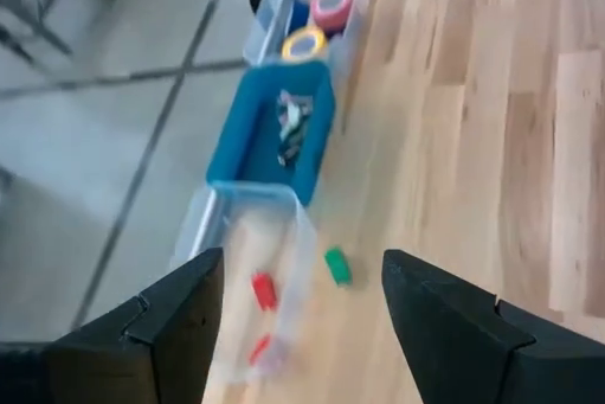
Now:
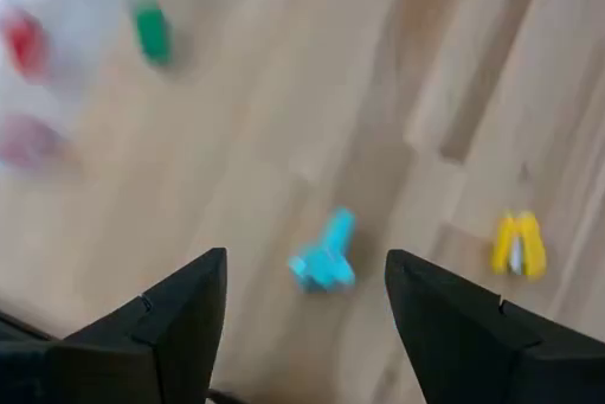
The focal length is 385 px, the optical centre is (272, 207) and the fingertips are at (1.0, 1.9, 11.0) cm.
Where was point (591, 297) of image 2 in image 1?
out of view
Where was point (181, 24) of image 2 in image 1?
[355, 253]
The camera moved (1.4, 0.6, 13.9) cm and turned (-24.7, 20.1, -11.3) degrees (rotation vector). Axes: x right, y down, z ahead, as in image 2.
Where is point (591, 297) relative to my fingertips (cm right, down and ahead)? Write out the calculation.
Match in image 1: out of view, so can't triangulate
Depth ≈ 24.4 cm
Right of the camera ≈ 20.5 cm
Down from the camera ≈ 5.8 cm
Offset = (right, down, depth) - fingertips = (20.5, 5.8, 24.4) - (1.0, 1.9, 11.0) = (19.5, 3.9, 13.4) cm
Between the fingers? no
